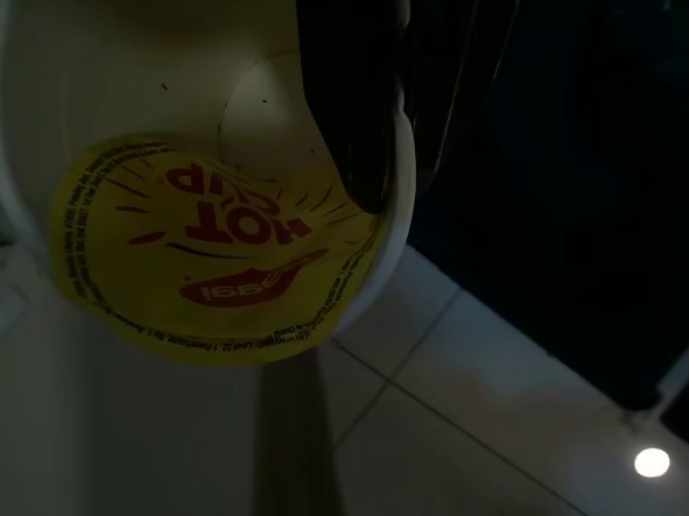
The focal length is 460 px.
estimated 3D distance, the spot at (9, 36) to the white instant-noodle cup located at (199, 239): 58mm
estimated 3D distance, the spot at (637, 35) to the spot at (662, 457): 635mm
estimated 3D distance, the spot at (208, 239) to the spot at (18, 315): 752mm
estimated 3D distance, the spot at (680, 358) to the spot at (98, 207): 840mm
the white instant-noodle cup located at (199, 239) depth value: 116mm
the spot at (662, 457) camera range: 731mm
